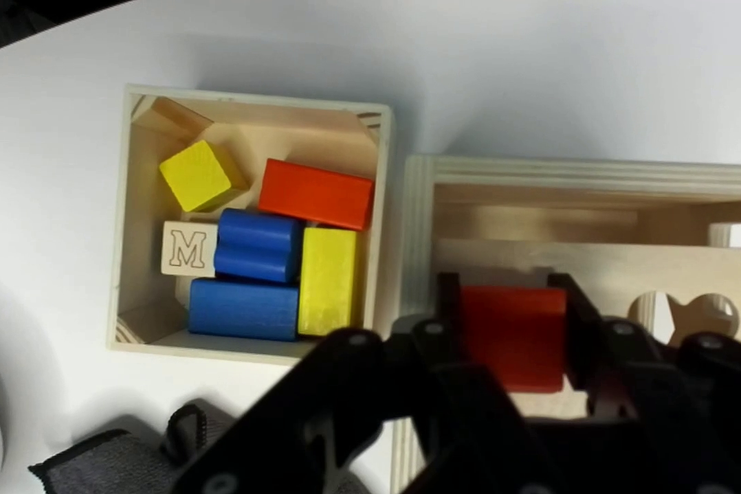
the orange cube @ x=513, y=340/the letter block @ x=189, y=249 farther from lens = letter block
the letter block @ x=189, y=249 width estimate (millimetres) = 30
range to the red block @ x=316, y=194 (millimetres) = 278
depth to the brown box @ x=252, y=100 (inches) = 9.8
